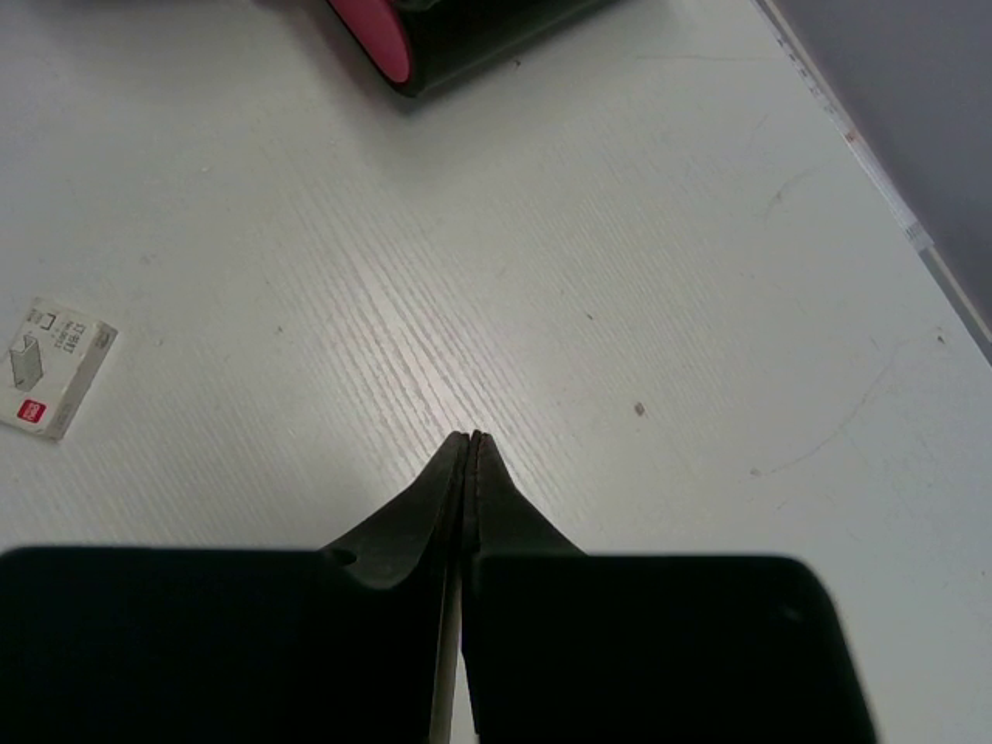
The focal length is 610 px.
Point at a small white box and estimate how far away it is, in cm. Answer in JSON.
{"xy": [50, 365], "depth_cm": 25.9}
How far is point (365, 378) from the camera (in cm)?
29.8
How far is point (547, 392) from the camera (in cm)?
31.5
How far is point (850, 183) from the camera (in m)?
0.377
